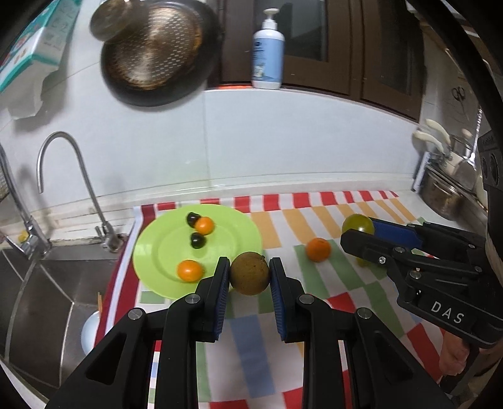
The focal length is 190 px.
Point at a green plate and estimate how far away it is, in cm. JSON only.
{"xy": [157, 249], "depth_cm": 30.8}
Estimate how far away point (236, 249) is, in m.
0.317
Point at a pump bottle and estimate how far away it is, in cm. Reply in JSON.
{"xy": [267, 53], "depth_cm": 27.1}
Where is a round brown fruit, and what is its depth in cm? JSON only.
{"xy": [250, 274], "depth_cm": 10.8}
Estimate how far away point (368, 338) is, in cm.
5.1
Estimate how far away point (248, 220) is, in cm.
35.7
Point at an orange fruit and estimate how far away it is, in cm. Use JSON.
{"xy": [318, 249], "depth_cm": 29.0}
